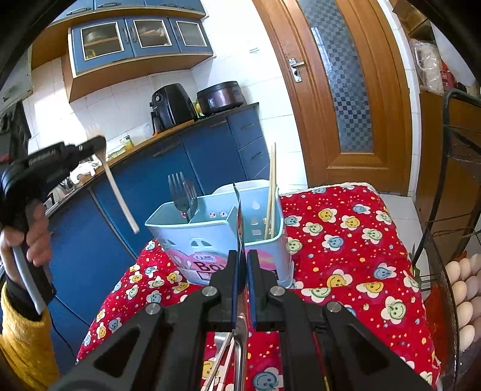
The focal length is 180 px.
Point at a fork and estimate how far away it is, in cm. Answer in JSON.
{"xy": [176, 180], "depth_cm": 23.0}
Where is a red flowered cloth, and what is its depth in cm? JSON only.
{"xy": [349, 255], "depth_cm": 24.8}
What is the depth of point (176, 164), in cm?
78.1
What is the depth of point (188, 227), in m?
0.207
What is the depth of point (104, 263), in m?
0.534
